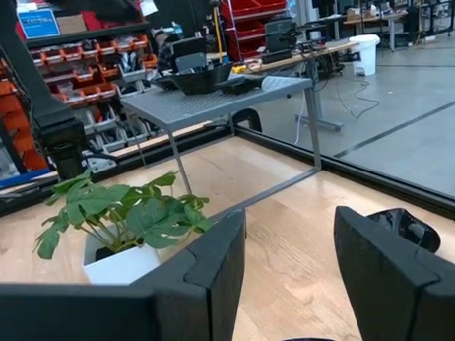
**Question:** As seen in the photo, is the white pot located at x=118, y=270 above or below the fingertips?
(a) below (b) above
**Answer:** (a) below

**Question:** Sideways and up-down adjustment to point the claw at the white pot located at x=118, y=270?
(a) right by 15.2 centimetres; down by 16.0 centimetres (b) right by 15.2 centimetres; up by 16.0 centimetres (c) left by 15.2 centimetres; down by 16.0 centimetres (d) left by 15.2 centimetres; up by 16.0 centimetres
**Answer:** (c) left by 15.2 centimetres; down by 16.0 centimetres

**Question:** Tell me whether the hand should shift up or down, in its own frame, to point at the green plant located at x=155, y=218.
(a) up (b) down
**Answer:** (b) down

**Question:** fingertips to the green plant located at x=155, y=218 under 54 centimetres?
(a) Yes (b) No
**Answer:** (a) Yes

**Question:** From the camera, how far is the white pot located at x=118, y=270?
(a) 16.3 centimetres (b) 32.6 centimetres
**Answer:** (b) 32.6 centimetres

